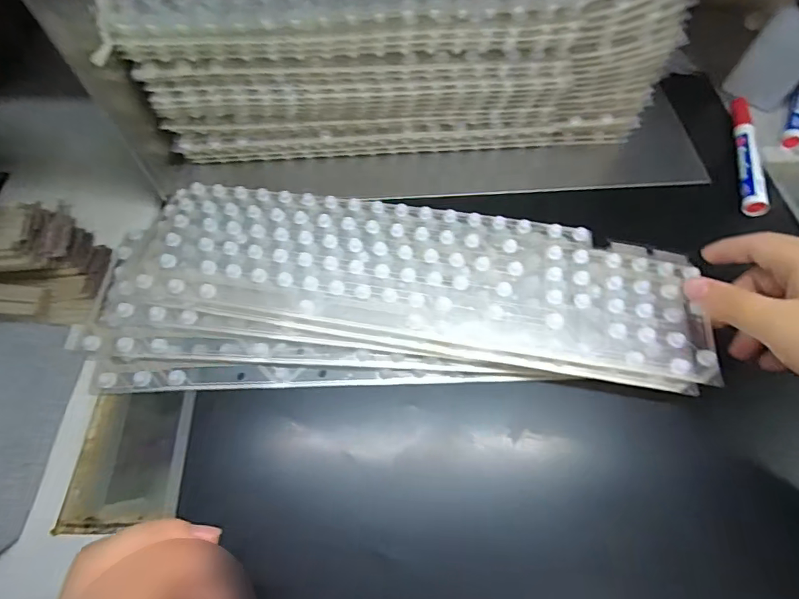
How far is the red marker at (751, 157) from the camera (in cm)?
40.4
